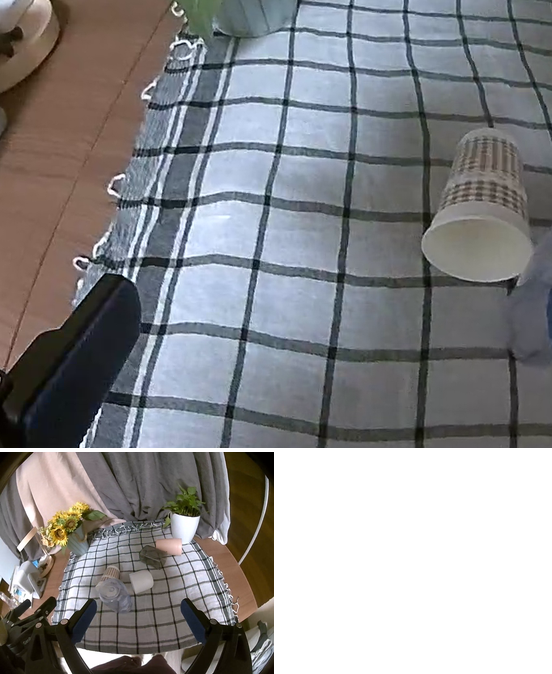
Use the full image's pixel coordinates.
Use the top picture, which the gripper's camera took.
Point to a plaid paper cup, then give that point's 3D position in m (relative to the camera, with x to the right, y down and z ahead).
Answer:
(481, 207), at (0.124, -0.008, 0.284)

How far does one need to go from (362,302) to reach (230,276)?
0.10 meters

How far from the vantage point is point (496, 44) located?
1.456 feet

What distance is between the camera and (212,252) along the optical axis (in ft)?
1.21

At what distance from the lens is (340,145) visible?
40.7 centimetres

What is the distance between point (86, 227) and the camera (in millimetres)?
398

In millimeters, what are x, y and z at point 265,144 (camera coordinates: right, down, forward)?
(-9, -67, 416)

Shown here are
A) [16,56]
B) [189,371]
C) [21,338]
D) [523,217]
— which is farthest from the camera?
[16,56]

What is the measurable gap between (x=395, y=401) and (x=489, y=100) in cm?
28.2

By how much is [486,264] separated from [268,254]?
0.15m

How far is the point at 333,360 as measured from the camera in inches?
12.49

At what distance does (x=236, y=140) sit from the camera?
42.2cm

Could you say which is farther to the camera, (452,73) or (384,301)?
(452,73)

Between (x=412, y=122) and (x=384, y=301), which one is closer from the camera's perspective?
(x=384, y=301)

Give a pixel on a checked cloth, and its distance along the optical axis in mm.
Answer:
(318, 235), 366 mm

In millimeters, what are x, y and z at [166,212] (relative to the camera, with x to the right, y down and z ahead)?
(-86, -7, 390)

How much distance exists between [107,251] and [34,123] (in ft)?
0.63

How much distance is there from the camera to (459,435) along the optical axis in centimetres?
27.9

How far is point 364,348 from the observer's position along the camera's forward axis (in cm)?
31.9
